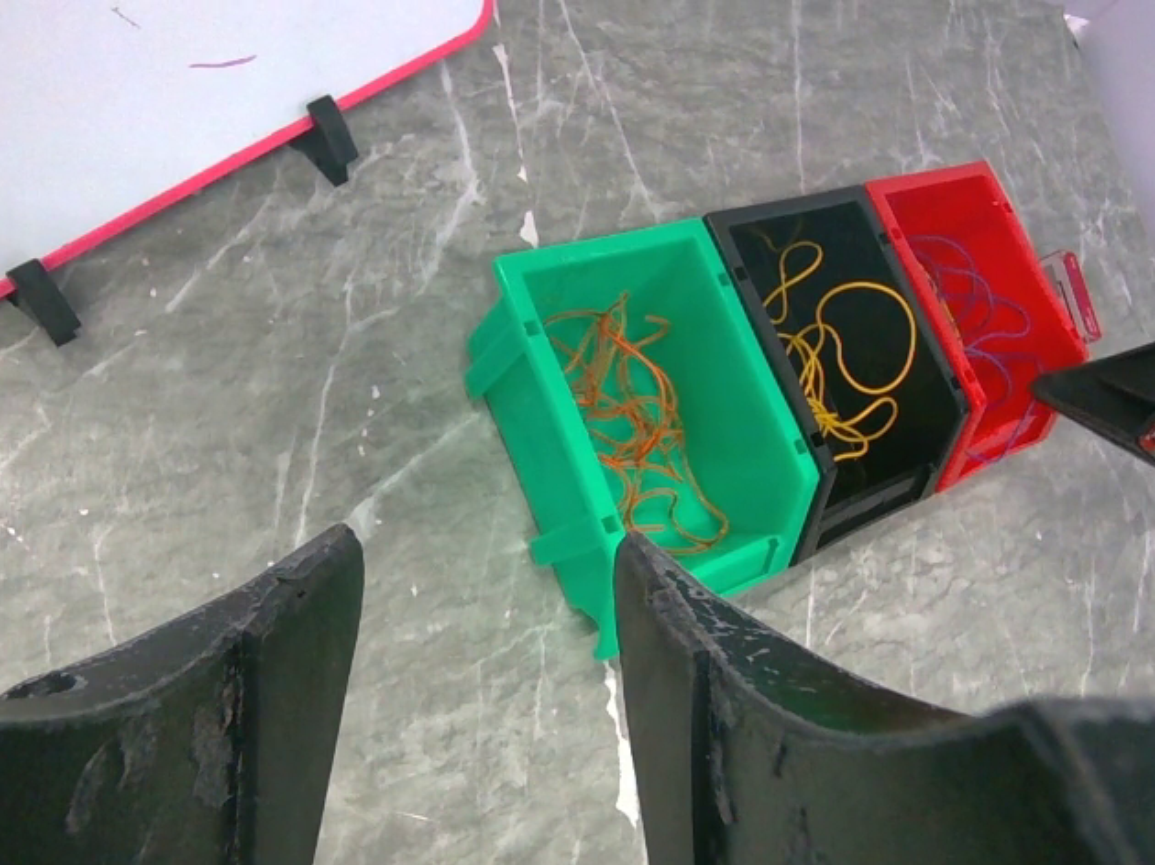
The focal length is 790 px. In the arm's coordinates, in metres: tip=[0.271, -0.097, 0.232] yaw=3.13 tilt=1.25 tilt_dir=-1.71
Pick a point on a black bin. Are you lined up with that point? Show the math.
Black bin: at (934, 416)
Spot straight below the gripper: (314, 641)
Offset right in the image ≈ 0.313 m
Offset up in the image ≈ 0.131 m
Image right, in the arm's axes = (cos(yaw), sin(yaw)) = (cos(3.13), sin(3.13)) = (-1.000, 0.012)
Image up, in the arm's axes = (-sin(yaw), cos(yaw)) = (-0.012, -1.000)
Move = offset right · image right + offset up · image up = 0.313 · (-1.000, 0.012) + 0.131 · (-0.012, -1.000) = (-0.315, -0.127) m
Goal = tip + move = (0.271, -0.097) + (-0.315, -0.127) = (-0.044, -0.224) m
Distance to move = √((-0.315)² + (-0.127)²) = 0.340 m
Lined up (within 0.02 m)? 0.340 ≥ 0.02, so no
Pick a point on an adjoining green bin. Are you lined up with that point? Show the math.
Adjoining green bin: at (659, 264)
Spot straight below the gripper: (314, 641)
Offset right in the image ≈ 0.138 m
Offset up in the image ≈ 0.183 m
Image right, in the arm's axes = (cos(yaw), sin(yaw)) = (cos(3.13), sin(3.13)) = (-1.000, 0.012)
Image up, in the arm's axes = (-sin(yaw), cos(yaw)) = (-0.012, -1.000)
Move = offset right · image right + offset up · image up = 0.138 · (-1.000, 0.012) + 0.183 · (-0.012, -1.000) = (-0.140, -0.181) m
Goal = tip + move = (0.271, -0.097) + (-0.140, -0.181) = (0.131, -0.278) m
Distance to move = √((-0.140)² + (-0.181)²) = 0.229 m
Lined up (within 0.02 m)? 0.229 ≥ 0.02, so no
